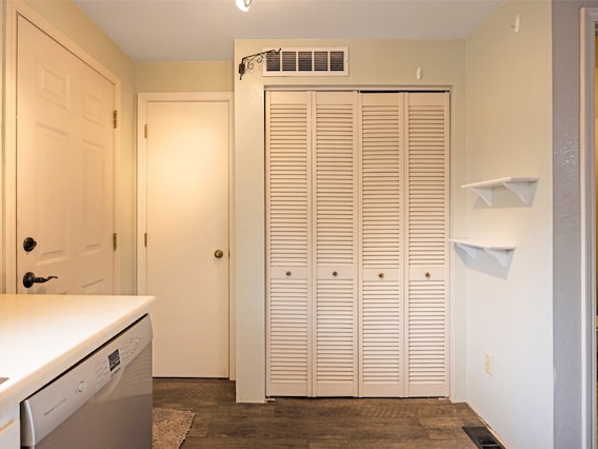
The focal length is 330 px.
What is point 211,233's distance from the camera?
247 centimetres

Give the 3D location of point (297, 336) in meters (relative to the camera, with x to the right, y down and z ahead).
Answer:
(-0.01, 0.75, 2.21)

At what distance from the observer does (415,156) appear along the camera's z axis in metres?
2.23

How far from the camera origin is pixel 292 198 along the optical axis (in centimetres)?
222

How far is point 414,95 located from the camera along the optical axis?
7.33ft

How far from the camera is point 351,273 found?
222 centimetres

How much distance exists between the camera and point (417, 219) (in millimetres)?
2226

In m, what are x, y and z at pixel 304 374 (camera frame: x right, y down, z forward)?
(0.04, 1.00, 2.21)

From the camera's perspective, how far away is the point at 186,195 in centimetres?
246

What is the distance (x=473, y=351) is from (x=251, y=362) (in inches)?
56.3

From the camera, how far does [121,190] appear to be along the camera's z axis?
2.25 metres

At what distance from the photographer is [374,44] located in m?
2.18

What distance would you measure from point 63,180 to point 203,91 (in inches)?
47.3

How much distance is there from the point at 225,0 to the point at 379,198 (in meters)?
1.46

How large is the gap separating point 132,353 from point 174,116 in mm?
1907

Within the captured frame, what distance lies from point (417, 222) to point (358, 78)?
1.03m

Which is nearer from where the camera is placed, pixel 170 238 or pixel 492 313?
pixel 492 313

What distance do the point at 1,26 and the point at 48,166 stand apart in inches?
23.2

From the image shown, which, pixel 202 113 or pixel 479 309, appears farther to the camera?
pixel 202 113

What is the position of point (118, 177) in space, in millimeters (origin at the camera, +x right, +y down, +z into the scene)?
(-1228, -318, 2201)
